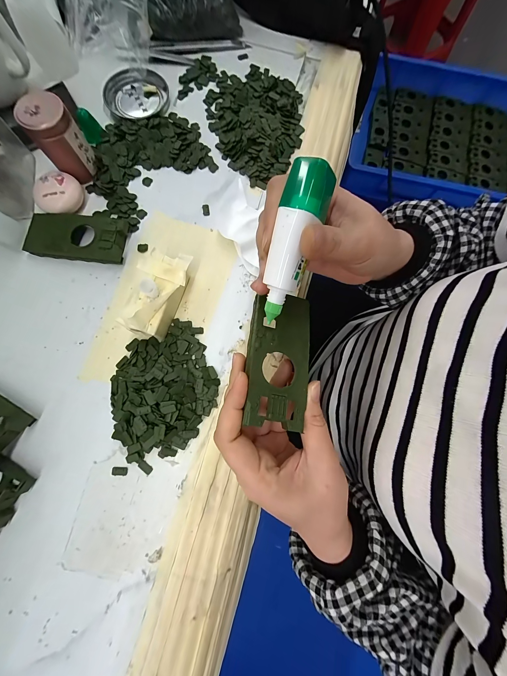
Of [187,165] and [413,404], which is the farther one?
[187,165]

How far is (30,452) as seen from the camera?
23.2 centimetres

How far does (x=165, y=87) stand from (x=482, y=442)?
49.2cm

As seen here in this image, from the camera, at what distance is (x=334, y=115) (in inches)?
12.32

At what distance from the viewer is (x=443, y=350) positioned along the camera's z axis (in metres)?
0.183

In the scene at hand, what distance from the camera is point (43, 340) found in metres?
0.252

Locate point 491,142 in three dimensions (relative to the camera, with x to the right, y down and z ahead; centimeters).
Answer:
(62.2, -51.2, 63.4)

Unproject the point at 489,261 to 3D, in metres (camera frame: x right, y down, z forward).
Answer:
(0.250, -0.081, 0.257)

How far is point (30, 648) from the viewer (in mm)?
205

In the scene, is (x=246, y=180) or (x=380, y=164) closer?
(x=246, y=180)

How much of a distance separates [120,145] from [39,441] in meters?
0.336

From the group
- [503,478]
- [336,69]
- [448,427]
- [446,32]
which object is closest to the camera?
[503,478]

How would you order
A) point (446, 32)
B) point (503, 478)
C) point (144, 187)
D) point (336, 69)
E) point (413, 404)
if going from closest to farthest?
point (503, 478)
point (413, 404)
point (144, 187)
point (336, 69)
point (446, 32)

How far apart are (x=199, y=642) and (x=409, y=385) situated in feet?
0.914

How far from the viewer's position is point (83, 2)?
29.9cm

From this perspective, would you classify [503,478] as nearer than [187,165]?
Yes

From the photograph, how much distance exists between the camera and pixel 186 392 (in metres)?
0.237

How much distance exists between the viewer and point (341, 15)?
32.4 cm

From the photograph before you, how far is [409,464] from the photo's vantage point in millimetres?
174

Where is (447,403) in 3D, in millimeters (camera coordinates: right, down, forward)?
(134, 46, 168)

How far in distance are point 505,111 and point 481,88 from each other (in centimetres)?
9.5

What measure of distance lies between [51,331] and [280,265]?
253 mm

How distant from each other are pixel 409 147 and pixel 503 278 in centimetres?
68.5
